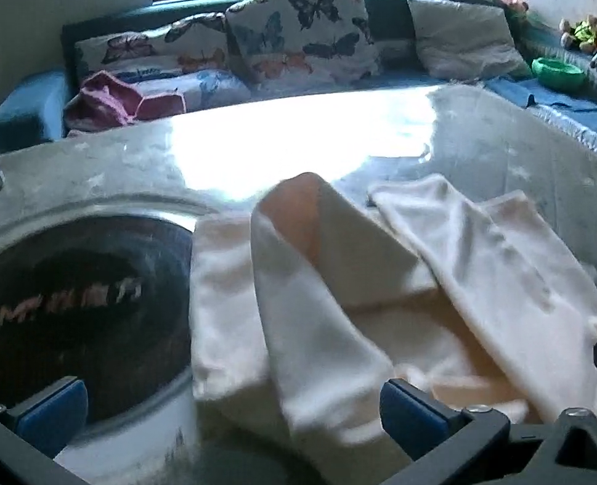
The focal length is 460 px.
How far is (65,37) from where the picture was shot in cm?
156.1

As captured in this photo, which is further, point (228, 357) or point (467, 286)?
point (467, 286)

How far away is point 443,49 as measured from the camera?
1.979 meters

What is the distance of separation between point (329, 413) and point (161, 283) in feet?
0.574

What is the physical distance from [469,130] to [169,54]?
4.629 ft

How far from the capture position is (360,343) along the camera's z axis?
0.691 ft

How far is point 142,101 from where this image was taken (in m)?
1.358

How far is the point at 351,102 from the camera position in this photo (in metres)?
0.604

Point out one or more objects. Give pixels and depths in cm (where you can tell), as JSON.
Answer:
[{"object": "dark round insert", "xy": [60, 312], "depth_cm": 28.3}, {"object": "cream garment", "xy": [344, 306]}]

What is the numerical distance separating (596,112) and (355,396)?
6.523ft

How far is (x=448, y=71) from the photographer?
75.73 inches

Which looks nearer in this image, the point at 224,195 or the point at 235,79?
the point at 224,195

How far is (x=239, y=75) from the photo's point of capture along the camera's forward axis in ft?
5.716

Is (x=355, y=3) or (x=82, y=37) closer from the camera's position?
(x=82, y=37)

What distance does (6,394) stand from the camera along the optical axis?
0.223 metres

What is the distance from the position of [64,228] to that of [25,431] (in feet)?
1.039

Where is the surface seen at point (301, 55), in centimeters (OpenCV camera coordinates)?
(3.0, -76.8, 178.0)

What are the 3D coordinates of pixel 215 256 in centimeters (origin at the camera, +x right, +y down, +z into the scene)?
(-5.7, 0.9, 31.6)
